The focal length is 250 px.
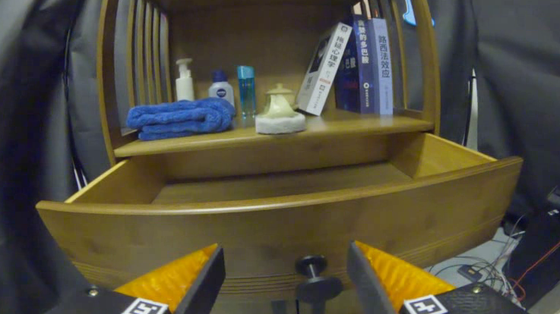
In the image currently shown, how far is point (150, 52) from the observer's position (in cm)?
45.8

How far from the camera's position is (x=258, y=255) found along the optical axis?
180 millimetres

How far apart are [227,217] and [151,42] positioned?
20.39 inches

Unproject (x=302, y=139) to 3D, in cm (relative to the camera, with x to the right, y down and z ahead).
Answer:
(3.1, -2.9, 34.8)

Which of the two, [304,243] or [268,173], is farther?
[268,173]

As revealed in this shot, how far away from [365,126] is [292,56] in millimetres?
389

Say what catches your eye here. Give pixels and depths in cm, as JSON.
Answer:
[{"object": "pale lidded pot", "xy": [280, 107], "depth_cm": 34.7}, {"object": "folded blue towel", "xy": [181, 119], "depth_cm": 36.8}, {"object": "dark round knob", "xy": [311, 268], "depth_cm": 17.8}, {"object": "white pump bottle", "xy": [185, 80], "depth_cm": 56.1}, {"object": "bench", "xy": [343, 128], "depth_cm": 36.7}, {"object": "slim blue bottle", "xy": [246, 90], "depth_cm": 57.2}]

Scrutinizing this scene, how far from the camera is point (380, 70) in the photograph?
46.7 centimetres

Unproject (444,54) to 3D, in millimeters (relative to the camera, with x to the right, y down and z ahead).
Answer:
(648, -467, 742)

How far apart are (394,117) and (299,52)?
0.352 metres

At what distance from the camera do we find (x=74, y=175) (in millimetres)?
621

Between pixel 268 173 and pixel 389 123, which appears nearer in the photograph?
pixel 389 123

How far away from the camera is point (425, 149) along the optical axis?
37.3 centimetres

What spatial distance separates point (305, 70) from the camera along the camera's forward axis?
656 mm

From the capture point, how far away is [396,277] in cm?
9.6

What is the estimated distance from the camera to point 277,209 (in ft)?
0.552

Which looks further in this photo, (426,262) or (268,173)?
(268,173)

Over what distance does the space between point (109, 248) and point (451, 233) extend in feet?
1.080
